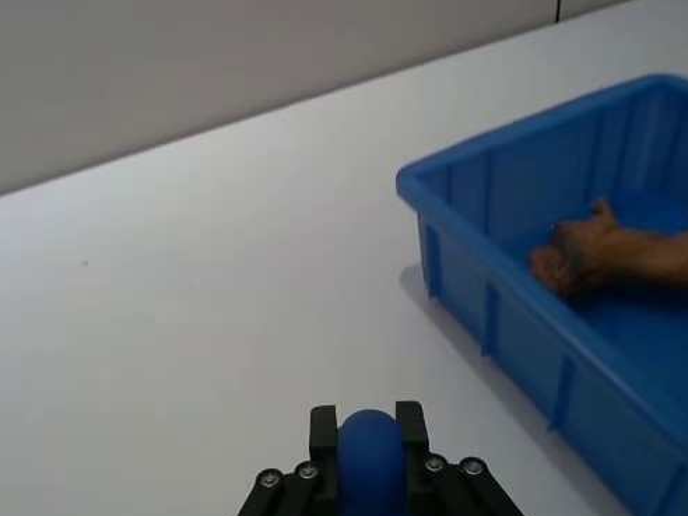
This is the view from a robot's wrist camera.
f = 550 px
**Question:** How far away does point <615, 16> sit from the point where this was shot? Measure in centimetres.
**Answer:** 56.6

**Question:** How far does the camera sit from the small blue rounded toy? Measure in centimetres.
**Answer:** 15.5

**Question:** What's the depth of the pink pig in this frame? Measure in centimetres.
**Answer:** not visible

